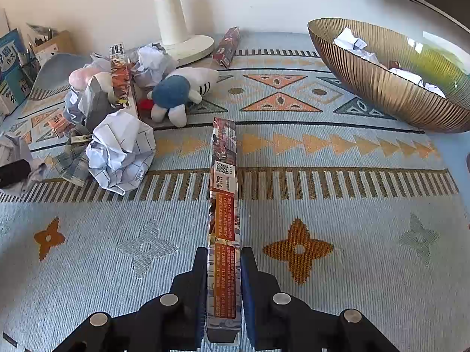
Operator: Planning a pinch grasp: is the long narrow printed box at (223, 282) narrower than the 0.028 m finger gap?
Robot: Yes
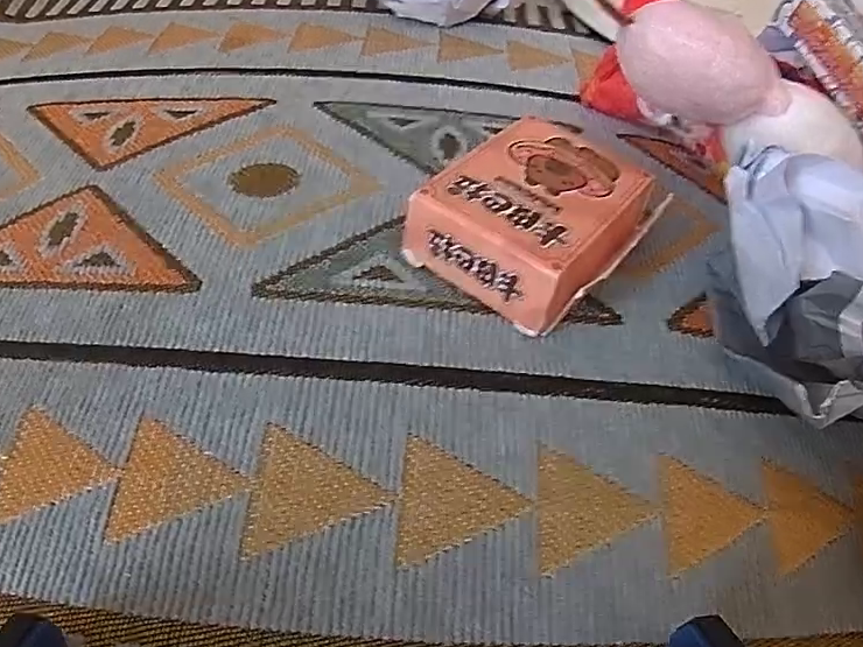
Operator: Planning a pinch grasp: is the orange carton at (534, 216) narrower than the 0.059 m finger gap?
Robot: Yes
